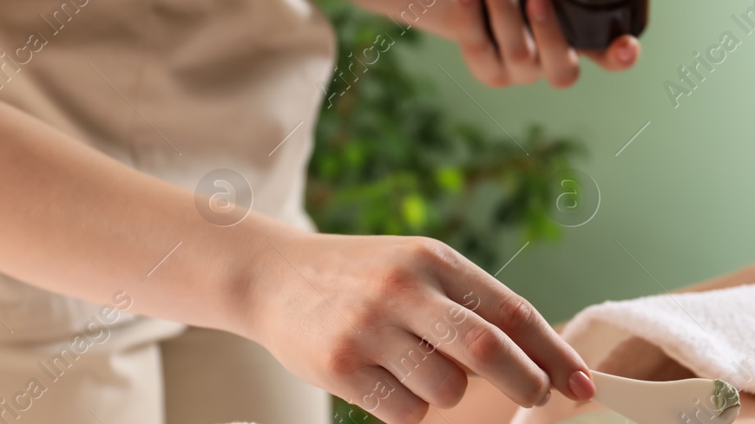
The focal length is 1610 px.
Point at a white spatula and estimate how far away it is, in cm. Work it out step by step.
Pixel: (672, 403)
Opposite edges: (595, 394), (739, 414)
Size in the image = √((739 - 595)² + (414 - 394)²) = 145 px
True size ≈ 8.2 cm
Distance = focal length × true size / size in the image = 1610 × 8.2 / 145 = 91.0 cm
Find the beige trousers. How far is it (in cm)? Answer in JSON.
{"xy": [55, 394], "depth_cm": 120.6}
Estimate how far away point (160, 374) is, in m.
1.282
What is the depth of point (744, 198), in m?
2.695
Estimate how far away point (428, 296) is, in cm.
80.2
